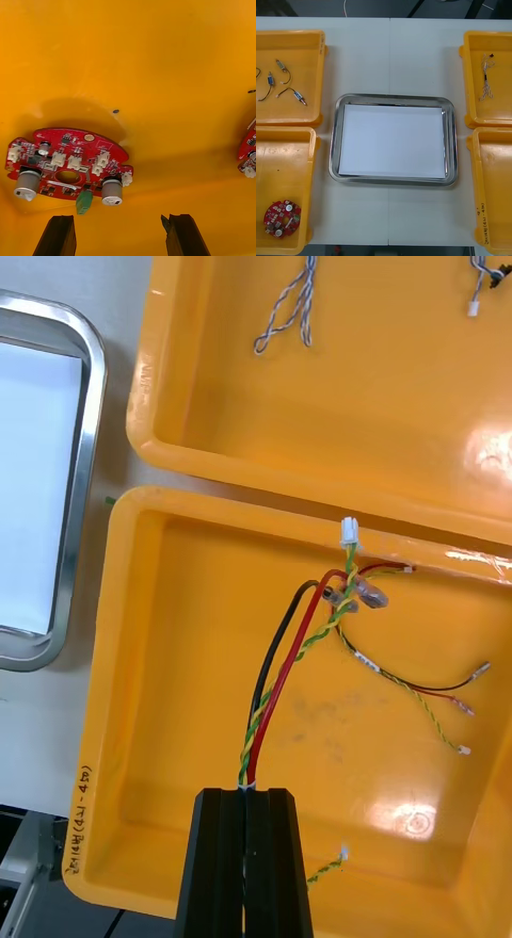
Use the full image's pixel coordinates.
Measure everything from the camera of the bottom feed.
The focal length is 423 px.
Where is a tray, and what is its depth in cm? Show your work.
Position in the image: (92, 373)
Edges: (52, 303), (52, 659)
Size in pixels = 659 - 303 = 356 px
Physical size ≈ 24.0 cm
Distance from the camera = focal length × physical size / size in pixels = 423 × 24.0 / 356 = 28.5 cm
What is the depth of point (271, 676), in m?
0.339
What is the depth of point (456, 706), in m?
0.337
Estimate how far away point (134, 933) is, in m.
0.443
